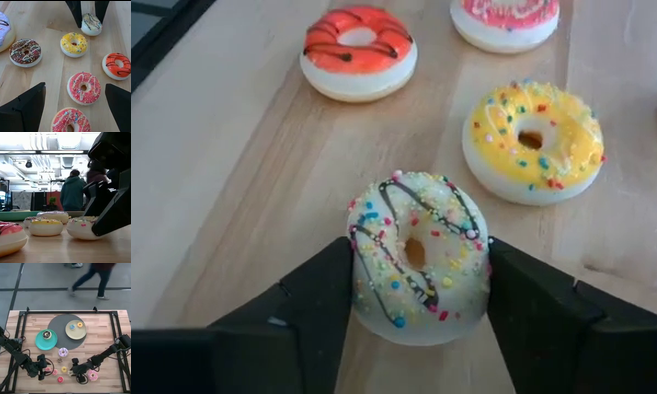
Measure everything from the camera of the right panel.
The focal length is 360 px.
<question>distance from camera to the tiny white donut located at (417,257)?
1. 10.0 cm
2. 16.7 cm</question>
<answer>1</answer>
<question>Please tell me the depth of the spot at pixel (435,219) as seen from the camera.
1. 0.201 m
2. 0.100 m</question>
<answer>2</answer>
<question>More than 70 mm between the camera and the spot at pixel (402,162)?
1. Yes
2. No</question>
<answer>1</answer>
